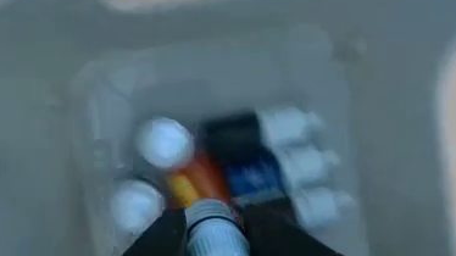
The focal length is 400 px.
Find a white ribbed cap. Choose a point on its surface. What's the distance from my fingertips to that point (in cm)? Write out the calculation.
Where the fingertips would meet: pixel (211, 217), depth ≈ 11.0 cm
White ribbed cap: pixel (138, 202), depth ≈ 14.3 cm
Ahead = object depth − fingertip depth = 14.3 − 11.0 = 3.3 cm
Right of the fingertips ≈ -2.3 cm
Down from the fingertips ≈ 0.1 cm
Distance = √(ahead² + right² + down²) = √(3.3² + (-2.3)² + 0.1²) = 4.0 cm
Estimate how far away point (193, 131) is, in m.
0.170
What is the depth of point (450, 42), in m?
0.169
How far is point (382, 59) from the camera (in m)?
0.169
